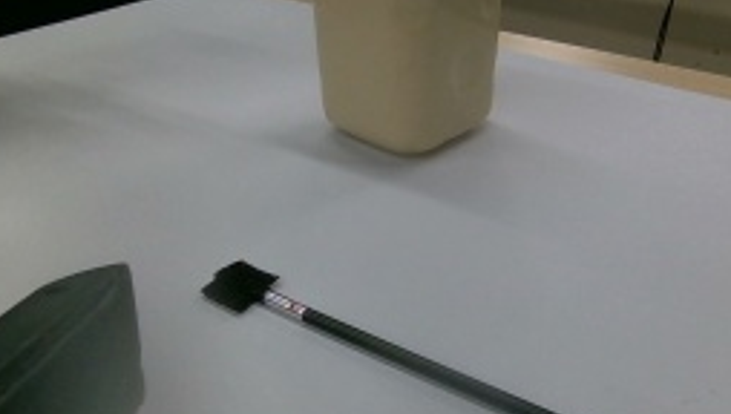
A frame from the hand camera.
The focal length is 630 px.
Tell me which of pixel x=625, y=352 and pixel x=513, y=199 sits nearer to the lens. pixel x=625, y=352
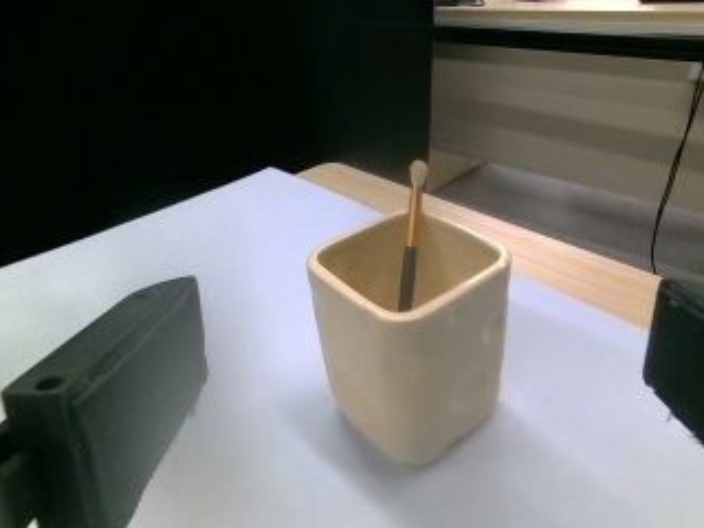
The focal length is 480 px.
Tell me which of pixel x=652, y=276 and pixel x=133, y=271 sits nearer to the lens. pixel x=652, y=276
